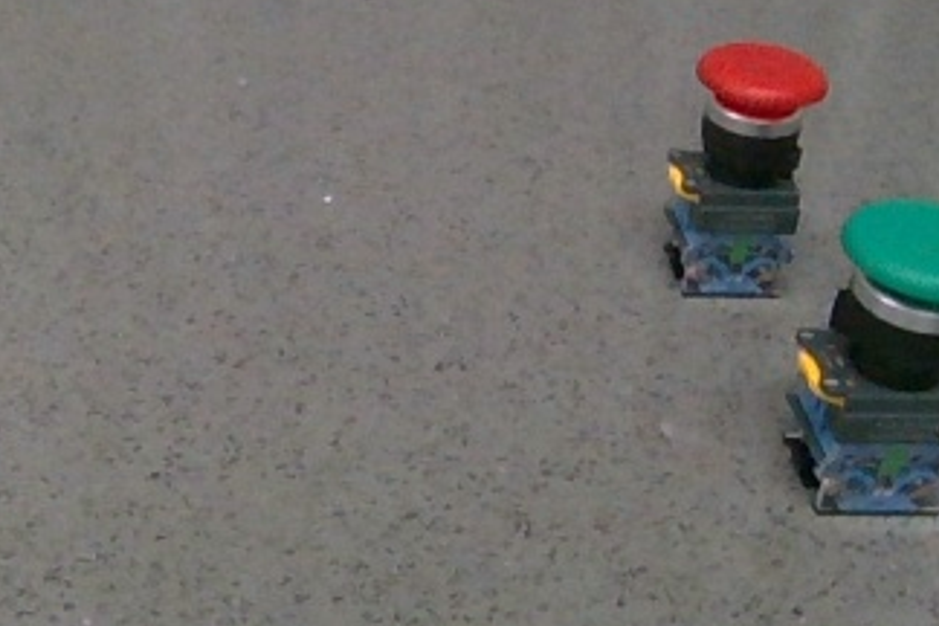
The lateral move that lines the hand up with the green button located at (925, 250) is 12.4 centimeters right.
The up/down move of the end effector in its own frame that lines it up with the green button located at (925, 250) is 7.8 centimeters down.
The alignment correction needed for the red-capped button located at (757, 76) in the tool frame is 11.5 centimeters right and 7.9 centimeters down.
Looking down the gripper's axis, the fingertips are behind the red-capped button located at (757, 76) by 23.1 centimeters.
